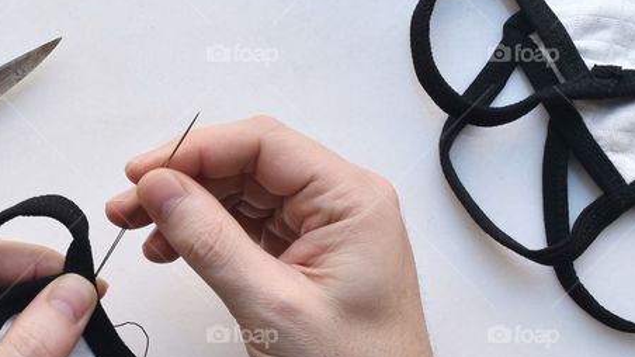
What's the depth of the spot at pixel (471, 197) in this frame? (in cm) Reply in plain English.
Looks like 59.3 centimetres.

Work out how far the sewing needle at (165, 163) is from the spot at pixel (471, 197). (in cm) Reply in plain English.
Estimated: 13.9 centimetres.

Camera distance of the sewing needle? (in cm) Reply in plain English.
That's 54.5 centimetres.

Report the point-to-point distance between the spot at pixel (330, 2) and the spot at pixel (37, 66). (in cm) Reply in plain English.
It comes to 13.1 centimetres.

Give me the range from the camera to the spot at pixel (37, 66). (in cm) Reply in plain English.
About 58.4 centimetres.

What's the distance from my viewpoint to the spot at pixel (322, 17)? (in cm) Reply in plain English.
It's roughly 60.0 centimetres from the lens.

